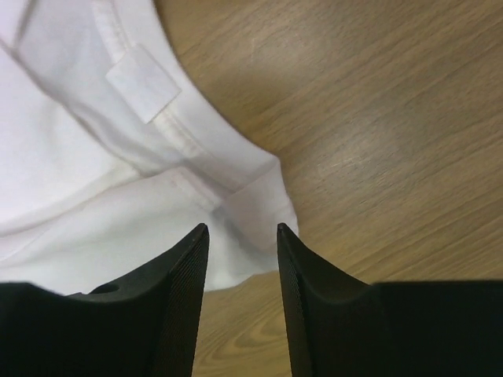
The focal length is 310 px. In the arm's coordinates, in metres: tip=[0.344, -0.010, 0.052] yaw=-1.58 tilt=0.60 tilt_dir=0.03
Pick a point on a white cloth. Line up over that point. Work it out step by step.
White cloth: at (119, 159)
Going straight down, the gripper lands at: (245, 208)
Gap right in the picture ≈ -0.072 m
Gap up in the picture ≈ 0.030 m
Picture right, in the arm's axes = (cos(yaw), sin(yaw)) = (cos(-1.58), sin(-1.58)) = (-0.009, -1.000)
Picture up, in the arm's axes = (-sin(yaw), cos(yaw)) = (1.000, -0.009)
Move = gap right × picture right + gap up × picture up = -0.072 × (-0.009, -1.000) + 0.030 × (1.000, -0.009) = (0.031, 0.072) m
Goal = tip + move = (0.344, -0.010) + (0.031, 0.072) = (0.375, 0.062) m
Distance to move = √(0.031² + 0.072²) = 0.078 m
Already lined up (within 0.02 m)? 0.078 ≥ 0.02, so no
